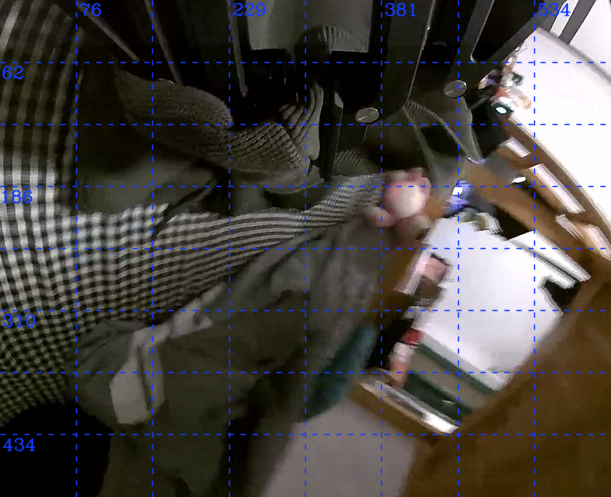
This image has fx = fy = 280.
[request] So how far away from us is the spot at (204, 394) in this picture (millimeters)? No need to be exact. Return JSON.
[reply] {"value_mm": 290}
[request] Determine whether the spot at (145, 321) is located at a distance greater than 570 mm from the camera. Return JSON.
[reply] {"value": false}
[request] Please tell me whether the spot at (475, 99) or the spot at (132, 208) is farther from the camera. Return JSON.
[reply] {"value": "spot at (475, 99)"}
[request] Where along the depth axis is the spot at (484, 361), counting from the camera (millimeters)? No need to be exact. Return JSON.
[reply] {"value_mm": 2064}
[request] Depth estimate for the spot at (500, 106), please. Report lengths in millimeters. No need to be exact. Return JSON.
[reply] {"value_mm": 336}
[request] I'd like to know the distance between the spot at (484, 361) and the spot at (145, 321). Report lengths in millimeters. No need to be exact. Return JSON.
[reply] {"value_mm": 2730}
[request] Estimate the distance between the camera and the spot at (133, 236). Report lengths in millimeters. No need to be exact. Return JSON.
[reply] {"value_mm": 217}
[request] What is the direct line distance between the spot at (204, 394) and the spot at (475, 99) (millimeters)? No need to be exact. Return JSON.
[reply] {"value_mm": 579}
